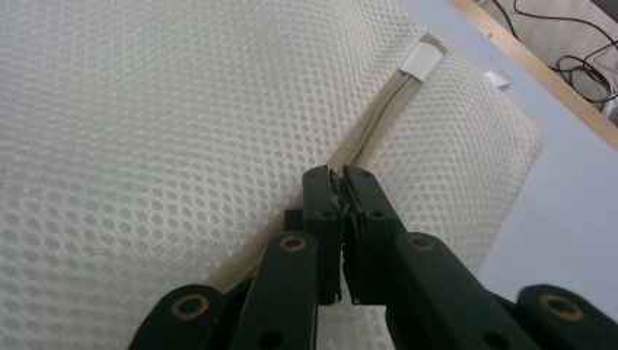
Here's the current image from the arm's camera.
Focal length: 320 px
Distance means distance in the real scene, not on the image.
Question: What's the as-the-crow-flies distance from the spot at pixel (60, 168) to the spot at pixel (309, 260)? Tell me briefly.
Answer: Best guess: 0.077 meters.

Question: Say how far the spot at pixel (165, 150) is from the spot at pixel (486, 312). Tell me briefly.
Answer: That's roughly 0.094 meters.

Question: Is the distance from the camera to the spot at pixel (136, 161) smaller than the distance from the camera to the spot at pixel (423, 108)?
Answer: Yes.

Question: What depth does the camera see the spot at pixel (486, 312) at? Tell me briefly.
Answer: It's roughly 0.051 meters from the lens.

